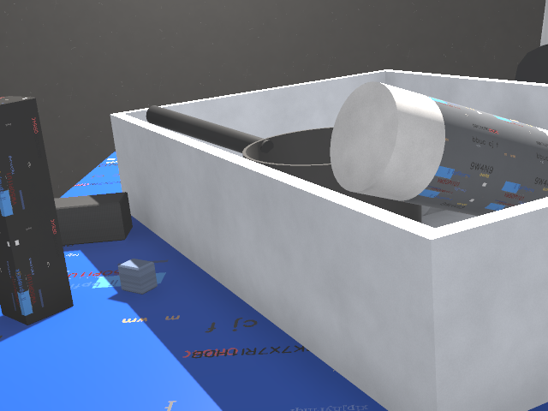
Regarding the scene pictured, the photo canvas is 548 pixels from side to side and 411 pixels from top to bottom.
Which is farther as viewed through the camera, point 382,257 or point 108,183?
point 108,183

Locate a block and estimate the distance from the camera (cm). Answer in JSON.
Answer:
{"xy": [137, 276], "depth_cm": 65.2}

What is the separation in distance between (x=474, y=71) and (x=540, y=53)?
2.491 meters

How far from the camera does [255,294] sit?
59.7cm

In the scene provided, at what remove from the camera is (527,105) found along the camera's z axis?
32.24 inches

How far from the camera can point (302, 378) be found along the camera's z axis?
0.493 m

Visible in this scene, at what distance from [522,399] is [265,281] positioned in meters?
0.213

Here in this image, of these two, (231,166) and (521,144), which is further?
(231,166)

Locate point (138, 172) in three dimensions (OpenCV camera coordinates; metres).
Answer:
(-0.151, -0.037, 0.834)

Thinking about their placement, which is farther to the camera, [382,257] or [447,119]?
[447,119]

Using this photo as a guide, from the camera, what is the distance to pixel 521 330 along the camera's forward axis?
1.368 feet

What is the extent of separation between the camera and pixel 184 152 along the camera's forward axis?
26.76 inches

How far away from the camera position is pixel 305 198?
48.5cm

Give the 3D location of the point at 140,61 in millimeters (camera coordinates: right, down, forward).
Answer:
(-547, -593, 3087)

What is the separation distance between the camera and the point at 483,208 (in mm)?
543

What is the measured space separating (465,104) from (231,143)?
0.306m

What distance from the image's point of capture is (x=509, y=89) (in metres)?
0.838

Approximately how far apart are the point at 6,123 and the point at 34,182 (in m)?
0.053
